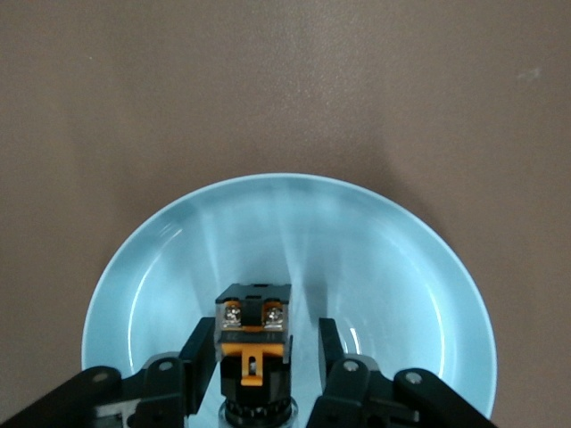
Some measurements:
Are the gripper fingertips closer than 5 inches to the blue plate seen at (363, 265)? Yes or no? Yes
